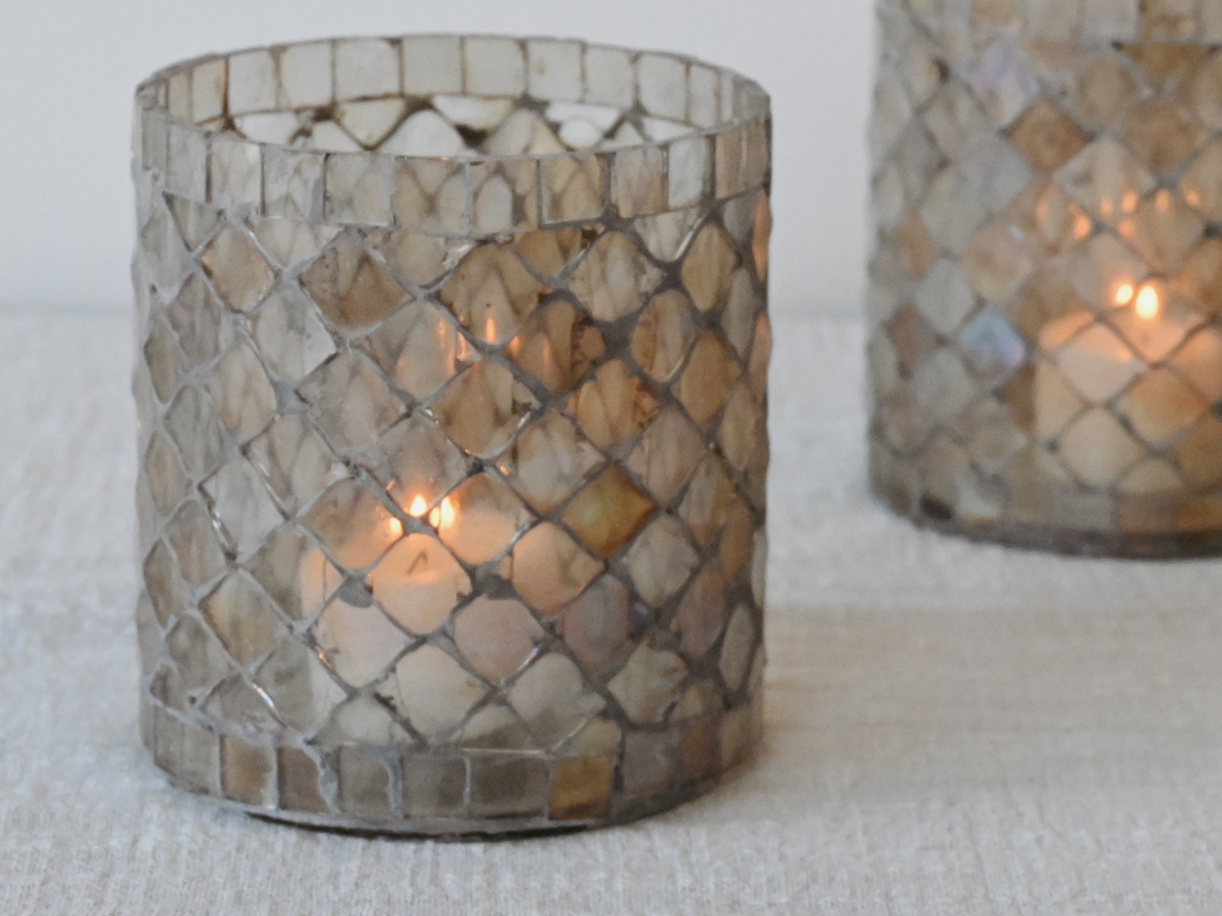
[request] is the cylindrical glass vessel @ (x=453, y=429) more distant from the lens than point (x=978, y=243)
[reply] No
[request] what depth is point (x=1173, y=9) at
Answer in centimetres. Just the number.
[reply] 77.3
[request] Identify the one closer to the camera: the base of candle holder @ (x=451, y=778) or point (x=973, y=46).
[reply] base of candle holder @ (x=451, y=778)
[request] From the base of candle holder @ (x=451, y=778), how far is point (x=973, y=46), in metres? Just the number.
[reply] 0.211
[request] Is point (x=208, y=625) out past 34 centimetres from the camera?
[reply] Yes
